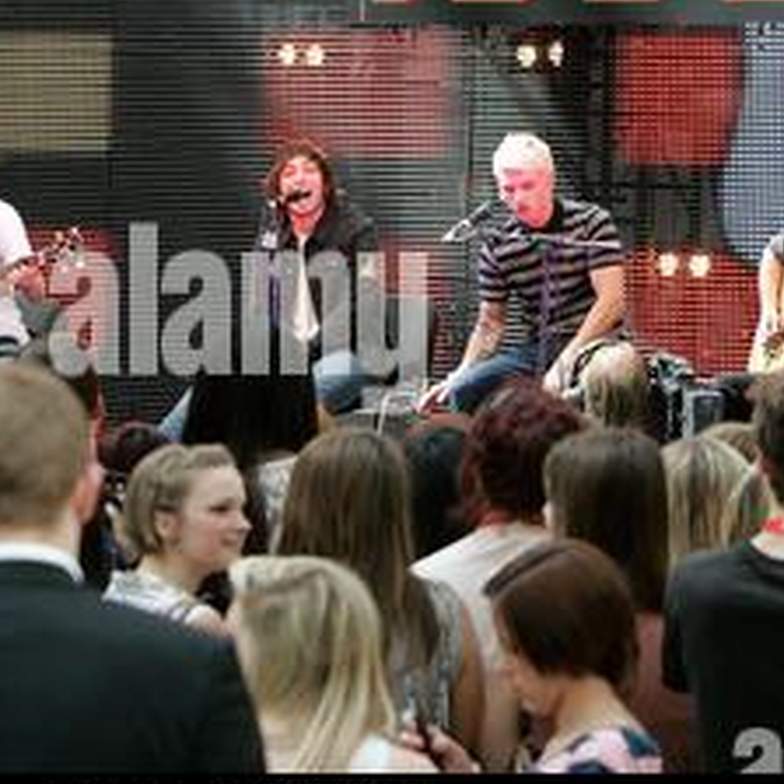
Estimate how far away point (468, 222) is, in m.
19.205
